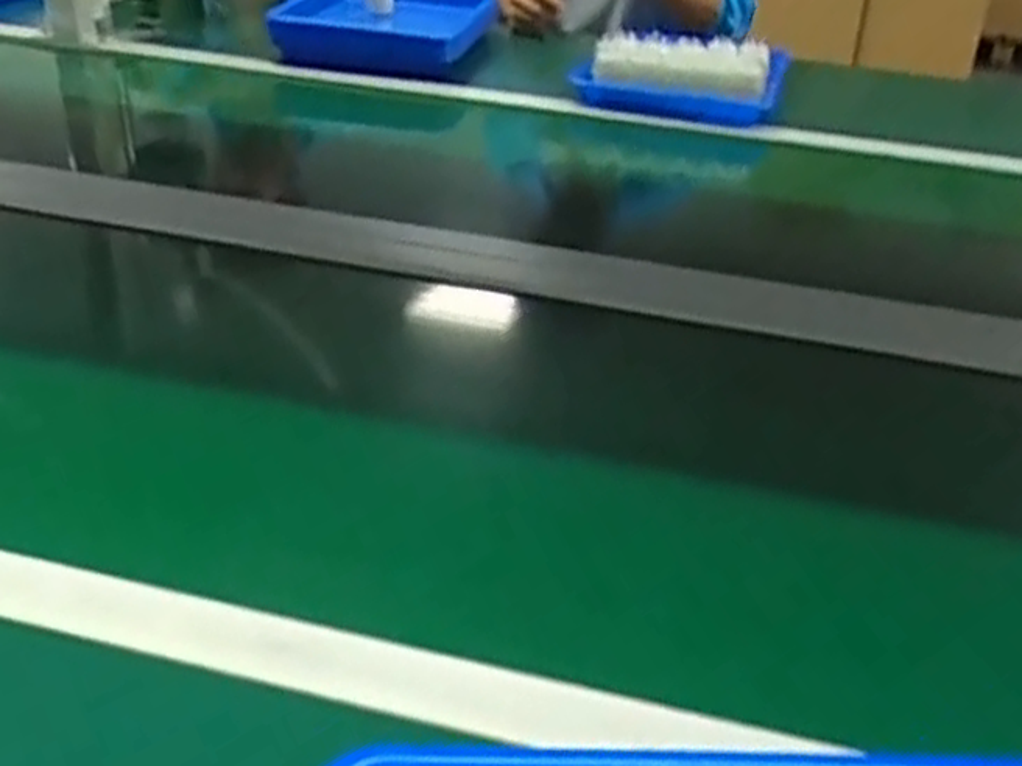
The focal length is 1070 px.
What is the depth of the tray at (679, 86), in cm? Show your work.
Edges: (572, 69), (781, 94)
Physical size ≈ 27.6 cm
Size in pixels = √((781 − 572)² + (94 − 69)²) = 210 px
Depth = focal length × physical size / size in pixels = 1070 × 27.6 / 210 = 140.6 cm
